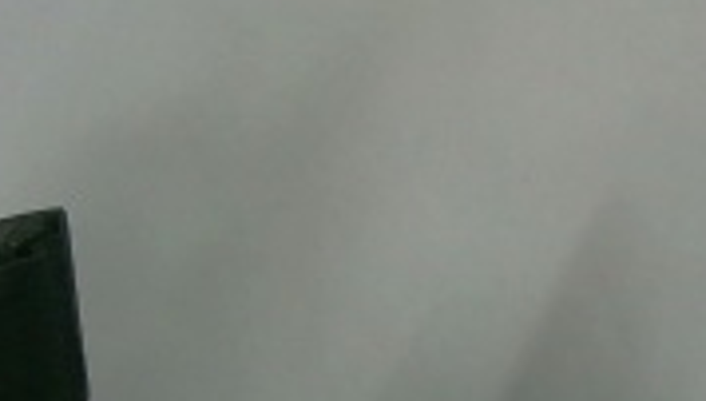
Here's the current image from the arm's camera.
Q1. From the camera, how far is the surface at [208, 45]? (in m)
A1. 0.189 m

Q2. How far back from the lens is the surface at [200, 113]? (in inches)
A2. 7.2 in

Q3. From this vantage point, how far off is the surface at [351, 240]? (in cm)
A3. 17.1 cm

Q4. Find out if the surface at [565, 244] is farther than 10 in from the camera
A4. No

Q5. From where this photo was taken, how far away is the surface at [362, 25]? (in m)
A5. 0.191 m

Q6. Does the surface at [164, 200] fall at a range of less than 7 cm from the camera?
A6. No

